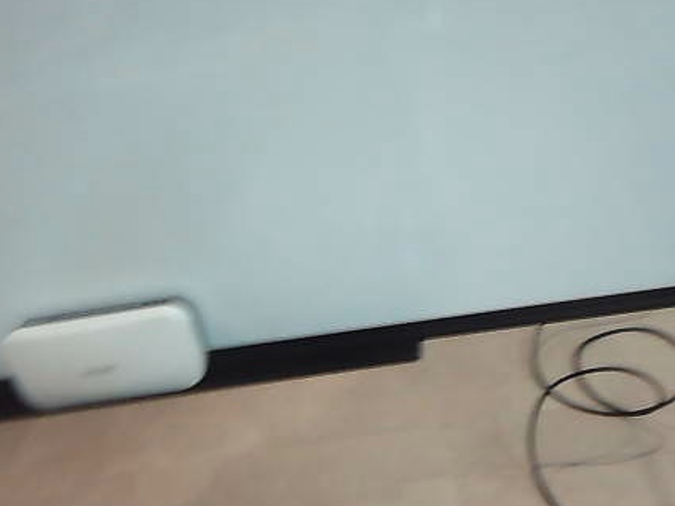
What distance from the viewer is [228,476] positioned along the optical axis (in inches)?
54.50

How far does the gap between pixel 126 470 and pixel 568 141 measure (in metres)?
1.282

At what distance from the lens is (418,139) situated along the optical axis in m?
0.428

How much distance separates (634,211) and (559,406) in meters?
0.978

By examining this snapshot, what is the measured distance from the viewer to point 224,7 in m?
0.399

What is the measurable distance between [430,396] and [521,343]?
9.41 inches

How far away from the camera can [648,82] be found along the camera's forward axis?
403 mm

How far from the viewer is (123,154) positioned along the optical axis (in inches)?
17.54

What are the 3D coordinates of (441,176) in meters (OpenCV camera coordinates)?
(0.063, -0.046, 0.439)

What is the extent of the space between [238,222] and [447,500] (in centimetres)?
90.3

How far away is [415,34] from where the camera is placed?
15.70 inches

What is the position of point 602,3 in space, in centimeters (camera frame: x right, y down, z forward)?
(14.0, -13.2, 38.4)

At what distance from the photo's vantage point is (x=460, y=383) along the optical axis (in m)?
1.455

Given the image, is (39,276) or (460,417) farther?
(460,417)

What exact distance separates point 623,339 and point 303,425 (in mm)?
678

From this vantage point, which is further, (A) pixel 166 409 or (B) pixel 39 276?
(A) pixel 166 409

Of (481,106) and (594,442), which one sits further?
(594,442)

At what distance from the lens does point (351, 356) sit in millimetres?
495

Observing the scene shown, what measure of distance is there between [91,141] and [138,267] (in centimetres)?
8.8

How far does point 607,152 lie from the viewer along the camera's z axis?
0.425 m

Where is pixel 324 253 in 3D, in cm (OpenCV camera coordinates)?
(-0.8, 0.0, 47.1)
